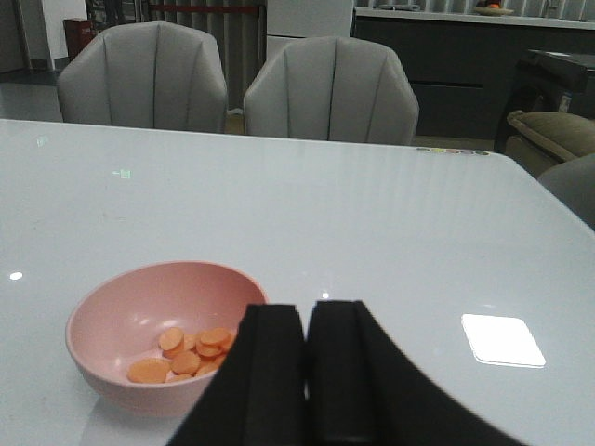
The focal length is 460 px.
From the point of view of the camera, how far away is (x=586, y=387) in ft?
1.161

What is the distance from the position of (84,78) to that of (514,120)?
1381mm

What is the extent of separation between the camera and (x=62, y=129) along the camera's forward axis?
0.896 metres

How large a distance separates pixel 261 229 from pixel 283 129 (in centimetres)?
78.7

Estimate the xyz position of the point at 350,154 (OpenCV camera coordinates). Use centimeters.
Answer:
(10.4, -10.6, 84.1)

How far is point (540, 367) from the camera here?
372 mm

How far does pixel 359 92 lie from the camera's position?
4.226 feet

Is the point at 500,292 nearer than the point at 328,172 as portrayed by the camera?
Yes

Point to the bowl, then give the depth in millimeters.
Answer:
[122, 316], 353 millimeters

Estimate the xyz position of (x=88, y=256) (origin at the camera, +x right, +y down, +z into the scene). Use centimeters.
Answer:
(-21.6, 4.7, 48.4)

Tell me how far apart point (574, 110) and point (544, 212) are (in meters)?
1.182

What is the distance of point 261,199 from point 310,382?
556 mm

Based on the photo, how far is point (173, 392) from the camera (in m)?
0.263

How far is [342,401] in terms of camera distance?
8.2 centimetres

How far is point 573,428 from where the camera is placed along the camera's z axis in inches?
12.55

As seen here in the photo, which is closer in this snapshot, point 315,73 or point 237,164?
point 237,164

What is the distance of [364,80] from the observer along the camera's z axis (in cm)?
127.9

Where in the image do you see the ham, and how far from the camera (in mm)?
[185, 353], 346 mm

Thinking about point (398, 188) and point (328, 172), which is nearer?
point (398, 188)
